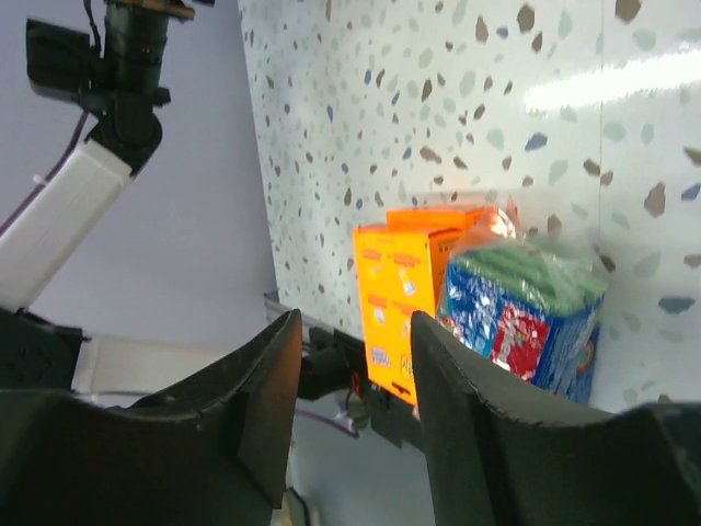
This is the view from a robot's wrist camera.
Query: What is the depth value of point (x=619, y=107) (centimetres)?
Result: 27.3
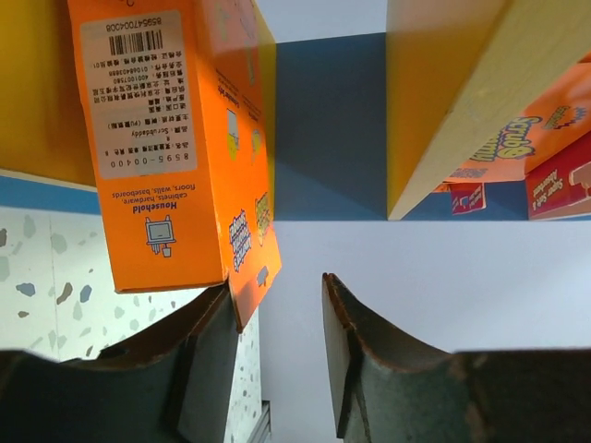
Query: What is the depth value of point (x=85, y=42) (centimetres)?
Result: 10.8
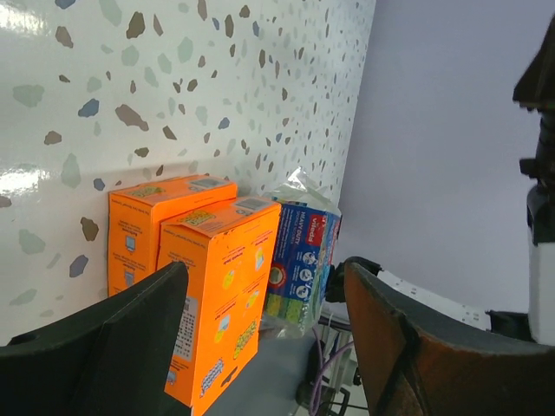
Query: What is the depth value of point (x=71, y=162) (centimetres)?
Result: 20.4
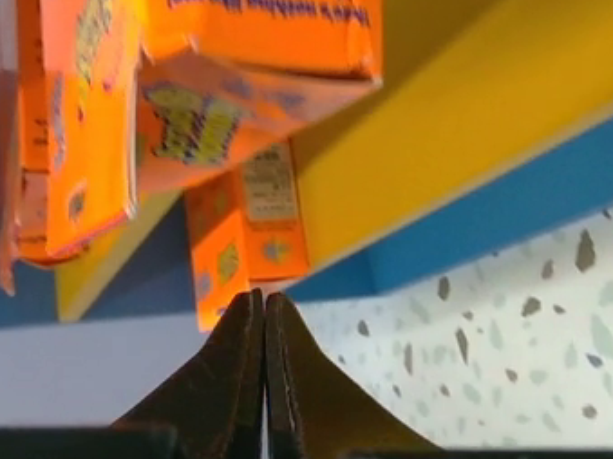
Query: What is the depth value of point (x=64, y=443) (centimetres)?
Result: 3.3
